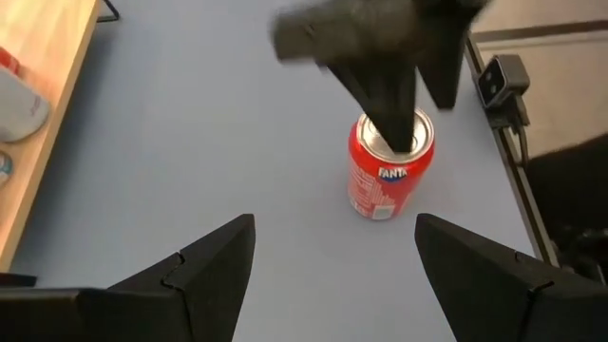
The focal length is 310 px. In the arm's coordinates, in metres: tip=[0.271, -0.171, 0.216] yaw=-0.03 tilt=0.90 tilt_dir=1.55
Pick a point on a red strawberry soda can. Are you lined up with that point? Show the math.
Red strawberry soda can: pixel (389, 168)
Spot straight below the gripper: (319, 310)
Error right in the image ≈ 0.046 m
Error up in the image ≈ 0.075 m
Image right, in the arm's axes = (cos(yaw), sin(yaw)) = (cos(-0.03), sin(-0.03)) = (1.000, -0.030)
Image up, in the arm's axes = (-sin(yaw), cos(yaw)) = (0.030, 1.000)
Move = error right · image right + error up · image up = 0.046 · (1.000, -0.030) + 0.075 · (0.030, 1.000) = (0.048, 0.074) m
Goal = tip + move = (0.271, -0.171) + (0.048, 0.074) = (0.319, -0.097) m
Distance to move = √(0.048² + 0.074²) = 0.088 m
Lined up (within 0.02 m)? 0.088 ≥ 0.02, so no
